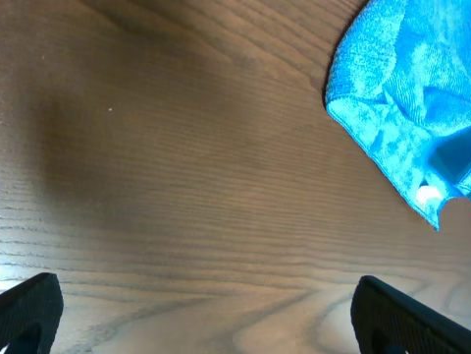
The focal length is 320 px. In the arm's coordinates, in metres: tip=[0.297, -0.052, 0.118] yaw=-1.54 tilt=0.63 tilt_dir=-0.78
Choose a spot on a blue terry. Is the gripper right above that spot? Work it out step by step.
Blue terry: pixel (402, 102)
Spot straight below the gripper: (109, 222)
Offset right in the picture: about 0.300 m
Offset up in the picture: about 0.107 m
Picture right, in the arm's axes = (cos(yaw), sin(yaw)) = (cos(-1.54), sin(-1.54)) = (0.031, -1.000)
Picture up, in the arm's axes = (-sin(yaw), cos(yaw)) = (1.000, 0.031)
Move = offset right * picture right + offset up * picture up = 0.300 * (0.031, -1.000) + 0.107 * (1.000, 0.031) = (0.116, -0.297) m
Target = tip + move = (0.297, -0.052) + (0.116, -0.297) = (0.413, -0.349) m
Length of the move = sqrt(0.116^2 + (-0.297)^2) = 0.319 m
Lined up (within 0.02 m)? 0.319 >= 0.02, so no
